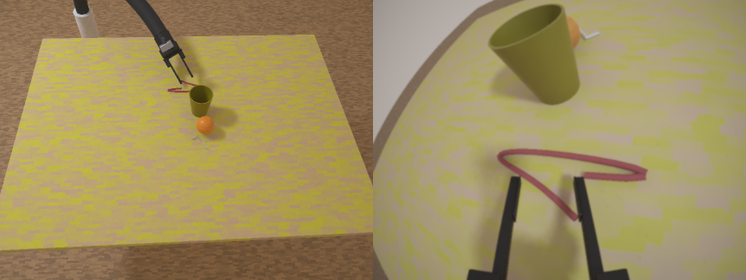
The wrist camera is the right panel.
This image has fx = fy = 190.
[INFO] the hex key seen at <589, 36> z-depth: 28.3 cm.
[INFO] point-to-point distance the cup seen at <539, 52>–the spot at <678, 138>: 15.8 cm.
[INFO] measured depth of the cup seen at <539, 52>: 15.7 cm.
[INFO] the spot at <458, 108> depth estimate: 32.3 cm.
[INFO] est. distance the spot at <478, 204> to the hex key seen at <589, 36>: 30.4 cm.
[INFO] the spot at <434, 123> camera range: 33.5 cm.
